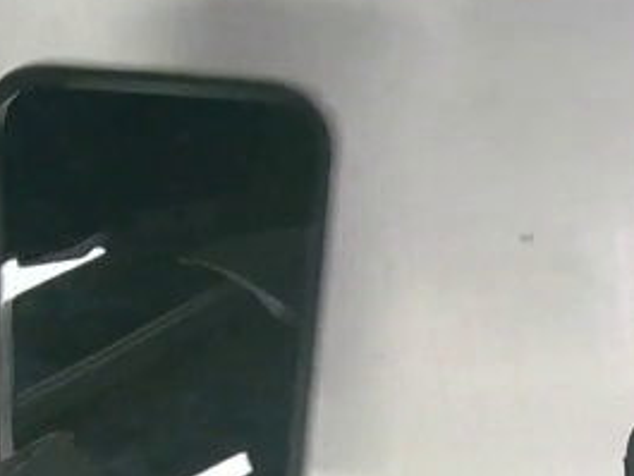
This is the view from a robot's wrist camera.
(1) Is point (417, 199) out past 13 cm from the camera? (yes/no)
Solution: yes
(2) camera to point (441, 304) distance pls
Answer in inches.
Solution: approx. 11.3 in
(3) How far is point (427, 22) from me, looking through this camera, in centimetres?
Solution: approx. 26.1 cm
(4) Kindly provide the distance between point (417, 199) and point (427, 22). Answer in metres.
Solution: approx. 0.050 m
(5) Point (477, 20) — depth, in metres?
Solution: approx. 0.256 m
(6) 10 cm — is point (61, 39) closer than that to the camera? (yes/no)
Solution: no
